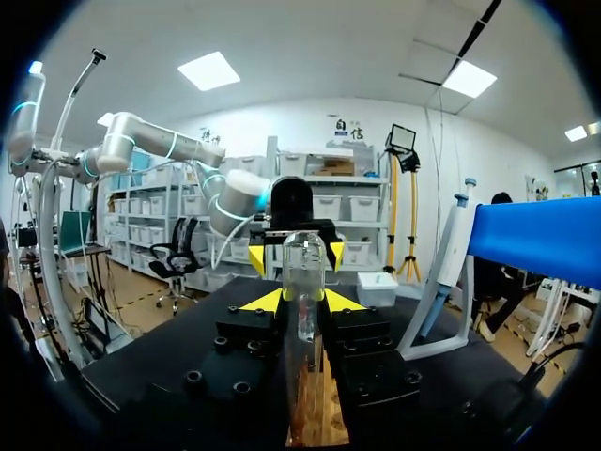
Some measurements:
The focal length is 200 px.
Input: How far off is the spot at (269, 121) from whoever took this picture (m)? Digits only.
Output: 2.44
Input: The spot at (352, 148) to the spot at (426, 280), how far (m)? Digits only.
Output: 1.93
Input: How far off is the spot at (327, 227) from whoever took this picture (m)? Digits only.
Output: 0.31
